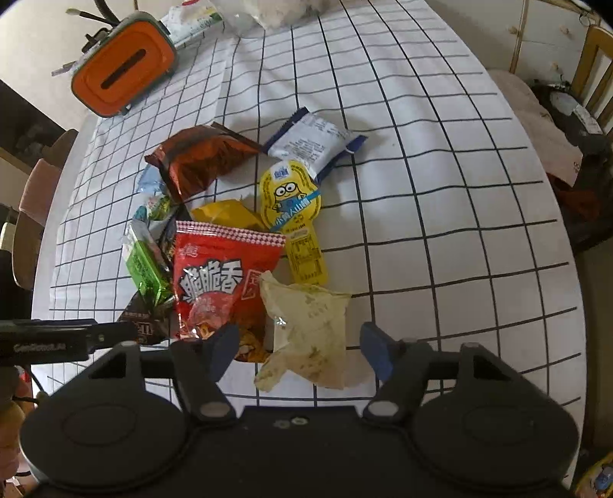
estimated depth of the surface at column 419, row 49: 10.4 inches
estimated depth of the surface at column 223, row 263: 7.8 inches
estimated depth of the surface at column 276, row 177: 9.8 inches
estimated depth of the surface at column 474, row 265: 7.4 inches
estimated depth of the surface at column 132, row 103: 16.6 inches
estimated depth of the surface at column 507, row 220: 7.4 inches
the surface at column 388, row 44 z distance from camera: 11.0 inches
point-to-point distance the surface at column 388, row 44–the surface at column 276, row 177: 9.8 inches
